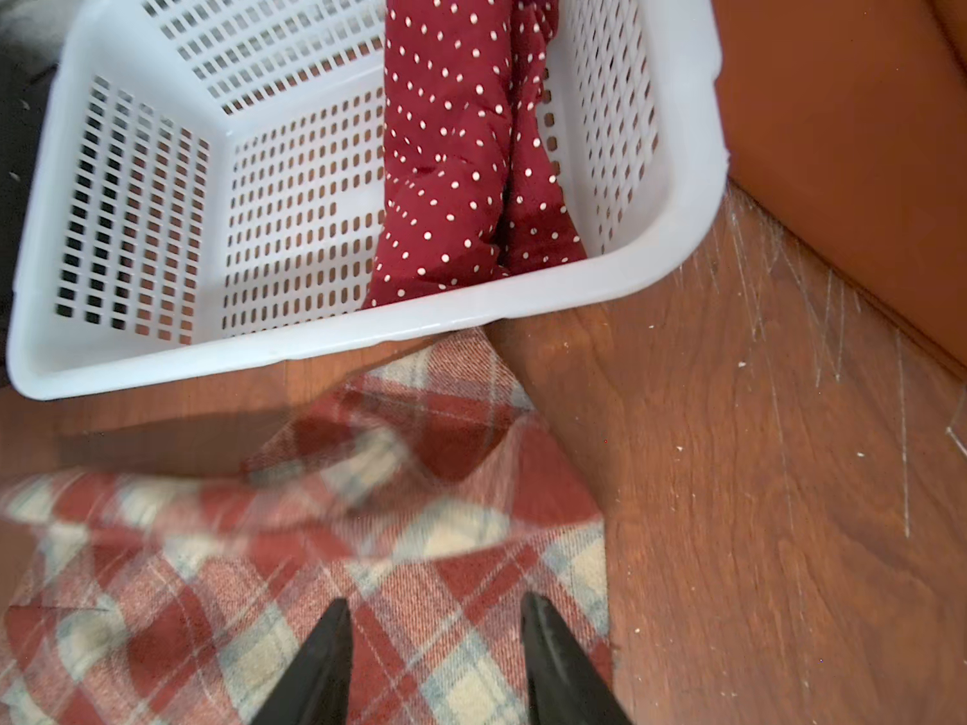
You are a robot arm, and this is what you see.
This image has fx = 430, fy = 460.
Input: Measure how far the white basket at (316, 341) is from the gripper's fingertips.
A: 9.7 in B: 1.0 in C: 2.2 in D: 4.6 in
Output: D
Input: For this frame, decide whether the end effector is aligned with the dark red polka-dot skirt at (448, 165) to within 1 in.
A: No B: Yes
Output: A
Input: What lateral offset separates the cloth at (246, 632) from the gripper's fingertips?
A: 5.1 in left B: 5.1 in right
Output: A
